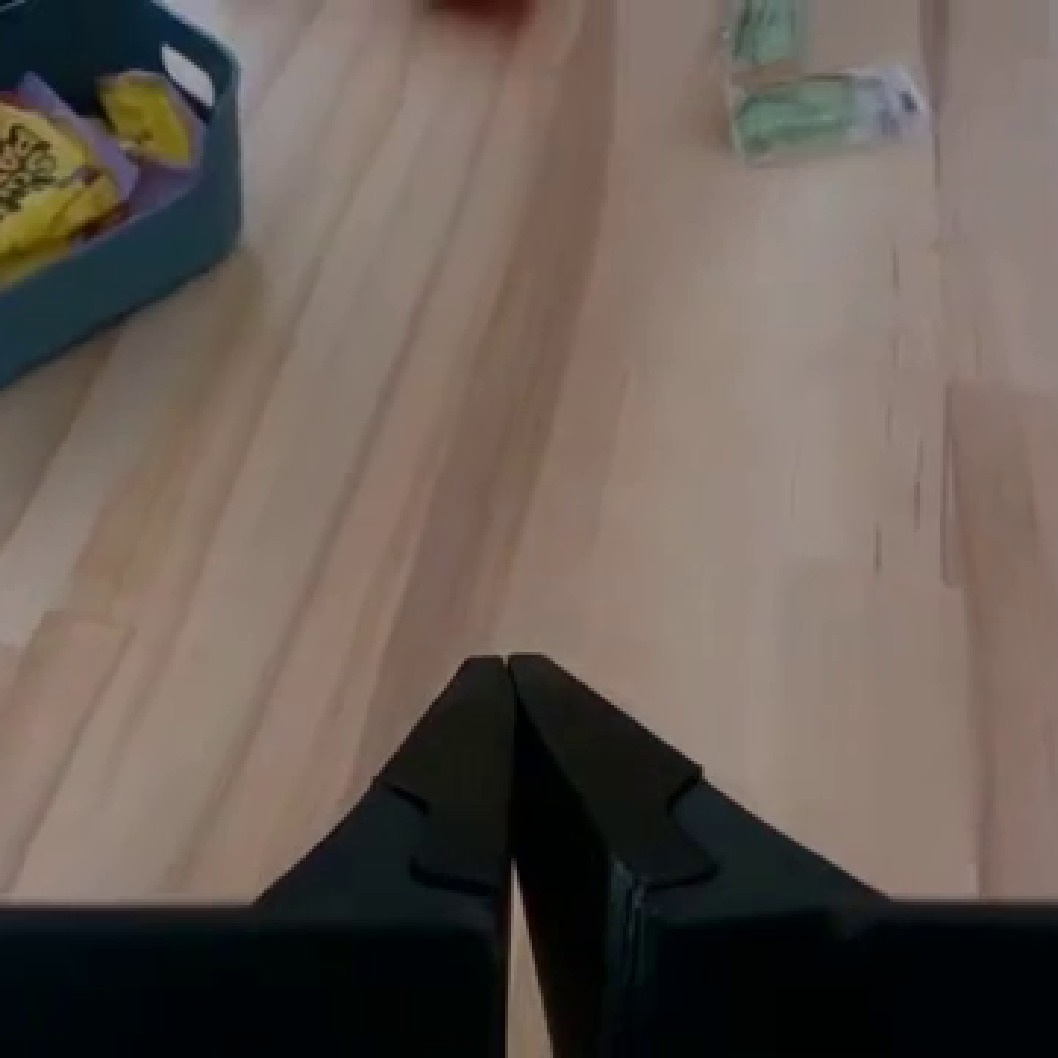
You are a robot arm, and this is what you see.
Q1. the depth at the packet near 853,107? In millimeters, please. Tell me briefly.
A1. Looks like 350 mm.

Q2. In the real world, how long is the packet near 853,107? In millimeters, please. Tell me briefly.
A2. Looks like 75 mm.

